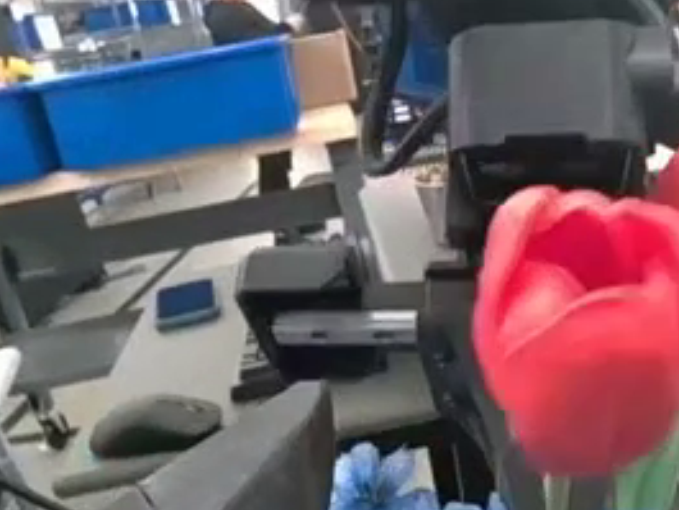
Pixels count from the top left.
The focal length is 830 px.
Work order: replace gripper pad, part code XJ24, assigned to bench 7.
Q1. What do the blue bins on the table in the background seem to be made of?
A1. They seem to be made of plastic.

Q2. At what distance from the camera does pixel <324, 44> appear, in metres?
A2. It's about 2.26 m away.

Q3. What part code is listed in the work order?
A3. The part code listed is XJ24.

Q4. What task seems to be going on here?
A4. Handling artificial flowers

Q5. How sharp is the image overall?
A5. The image is rather soft and blurry, with little fine detail.

